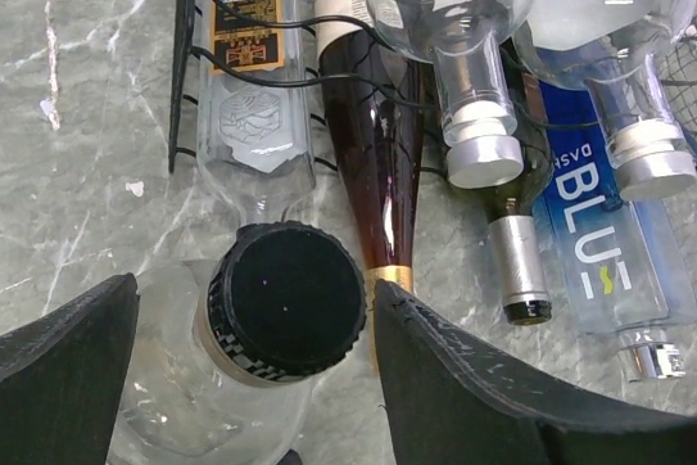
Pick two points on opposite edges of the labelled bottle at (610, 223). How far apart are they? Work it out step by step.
Actual size: about 17.3 cm
Edge pixels: (584, 129), (654, 377)
Size in the image = sqrt((654 - 584)^2 + (377 - 129)^2) = 258 px
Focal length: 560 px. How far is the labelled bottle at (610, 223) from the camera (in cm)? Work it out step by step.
Distance from the camera = focal length * actual size / size in the image = 560 * 17.3 / 258 = 37.6 cm
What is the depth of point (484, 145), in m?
0.25
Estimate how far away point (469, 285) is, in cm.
40.9
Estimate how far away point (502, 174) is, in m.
0.26
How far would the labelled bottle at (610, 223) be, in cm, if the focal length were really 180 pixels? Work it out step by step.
Distance from the camera = focal length * actual size / size in the image = 180 * 17.3 / 258 = 12.1 cm
